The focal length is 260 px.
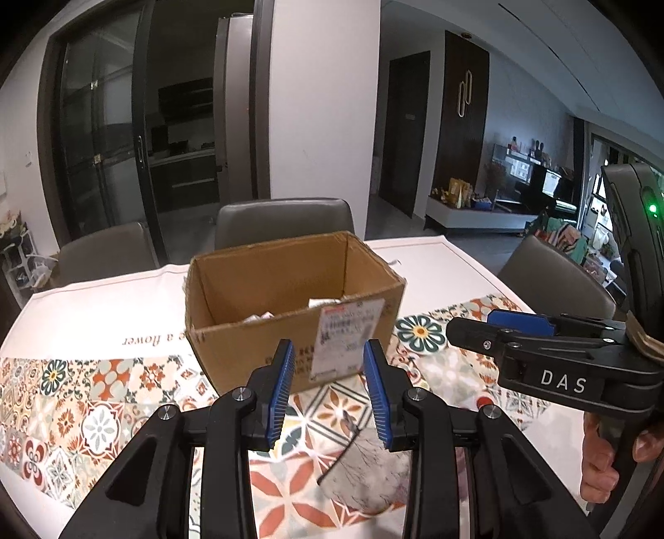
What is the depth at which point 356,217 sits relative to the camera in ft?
5.059

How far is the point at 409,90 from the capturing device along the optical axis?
2279mm

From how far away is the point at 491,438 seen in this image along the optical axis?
2.15 inches

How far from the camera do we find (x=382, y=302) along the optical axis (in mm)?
269

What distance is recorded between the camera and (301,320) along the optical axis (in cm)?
23.7

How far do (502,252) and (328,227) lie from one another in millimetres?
2456

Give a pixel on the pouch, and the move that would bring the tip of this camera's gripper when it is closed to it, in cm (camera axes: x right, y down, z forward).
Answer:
(365, 469), offset (4.0, 16.9, 9.1)

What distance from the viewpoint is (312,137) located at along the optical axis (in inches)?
46.72

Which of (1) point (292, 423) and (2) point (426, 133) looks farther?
(2) point (426, 133)

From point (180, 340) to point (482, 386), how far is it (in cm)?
49.7

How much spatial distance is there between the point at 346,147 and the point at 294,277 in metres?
1.156

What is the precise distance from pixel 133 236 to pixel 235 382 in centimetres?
55.9

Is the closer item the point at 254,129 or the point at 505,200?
the point at 254,129

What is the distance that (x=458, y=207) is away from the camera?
2.176 meters

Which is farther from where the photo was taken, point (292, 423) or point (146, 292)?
point (146, 292)

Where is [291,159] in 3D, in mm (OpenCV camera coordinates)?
(-199, -650, 1232)

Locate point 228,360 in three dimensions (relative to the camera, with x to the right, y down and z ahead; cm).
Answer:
(-10.0, 7.8, 23.2)

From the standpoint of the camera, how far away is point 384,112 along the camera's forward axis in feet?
9.498
